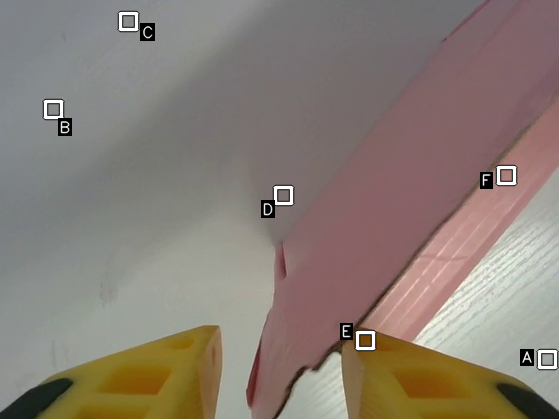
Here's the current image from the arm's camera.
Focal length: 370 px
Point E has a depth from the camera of 81 mm.
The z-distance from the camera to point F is 199 mm.
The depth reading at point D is 206 mm.
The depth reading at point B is 204 mm.
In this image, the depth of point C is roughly 201 mm.
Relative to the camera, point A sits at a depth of 210 mm.
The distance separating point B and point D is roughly 138 mm.
